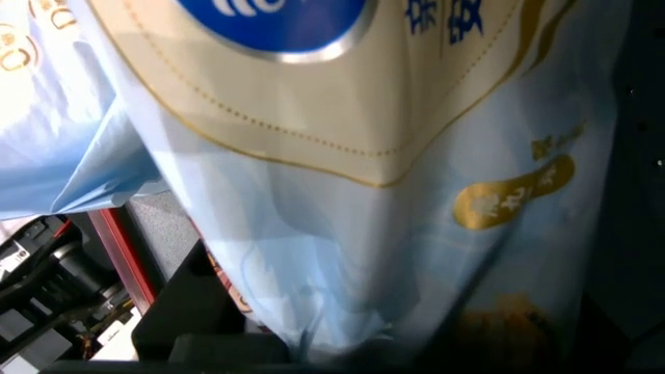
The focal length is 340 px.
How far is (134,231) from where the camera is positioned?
0.586 ft

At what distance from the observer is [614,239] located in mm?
224

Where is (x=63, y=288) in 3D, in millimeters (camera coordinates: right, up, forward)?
(-663, -249, 828)

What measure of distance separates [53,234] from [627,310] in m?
1.061

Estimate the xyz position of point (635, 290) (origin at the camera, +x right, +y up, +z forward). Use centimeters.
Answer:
(20.3, -6.9, 22.6)

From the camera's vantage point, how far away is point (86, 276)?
0.827 m

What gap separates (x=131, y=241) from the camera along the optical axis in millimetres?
178

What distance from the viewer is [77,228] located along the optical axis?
0.819 meters

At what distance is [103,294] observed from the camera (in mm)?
837

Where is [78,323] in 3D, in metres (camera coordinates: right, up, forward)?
(-0.638, -0.341, 0.842)

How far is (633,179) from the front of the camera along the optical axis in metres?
0.213

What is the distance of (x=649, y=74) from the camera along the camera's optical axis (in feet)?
0.621

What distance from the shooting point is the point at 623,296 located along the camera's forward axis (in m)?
0.228
